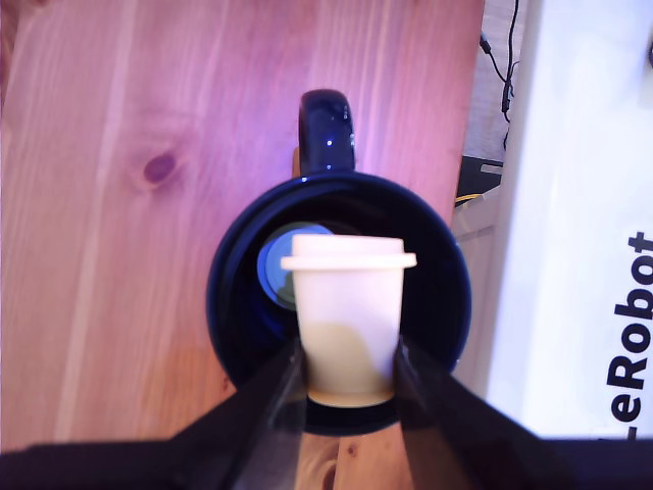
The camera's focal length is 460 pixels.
Prompt: Is the spot at pixel 578,366 more than 50 cm from where the picture was taken? Yes or no?
Response: No.

Prompt: Given the spot at pixel 229,422 and the spot at pixel 590,227, return the one closer to the camera. Answer in a sentence.
Response: Comparing the spot at pixel 229,422 and the spot at pixel 590,227, the smaller distance from the camera belongs to the spot at pixel 229,422.

Prompt: Figure out whether the spot at pixel 419,430 or the spot at pixel 595,219 is nearer the camera. Answer in a sentence.
Response: In the depth comparison of the spot at pixel 595,219 and the spot at pixel 419,430, the closer one is the spot at pixel 419,430.

Prompt: How far does the camera sit from the spot at pixel 167,326? I need it in centimeters. Answer in a sentence.
Response: The image puts the spot at pixel 167,326 at a depth of 22.7 cm.

Prompt: The spot at pixel 419,430 and the spot at pixel 578,366: distance? I need it in centimeters. Answer in a sentence.
Response: The actual distance between the spot at pixel 419,430 and the spot at pixel 578,366 is close to 17.5 cm.

Prompt: Find the distance between the spot at pixel 86,97 and the camera. I need it in centimeters. Answer in a sentence.
Response: From where the picture was taken, the spot at pixel 86,97 is about 22.2 cm away.

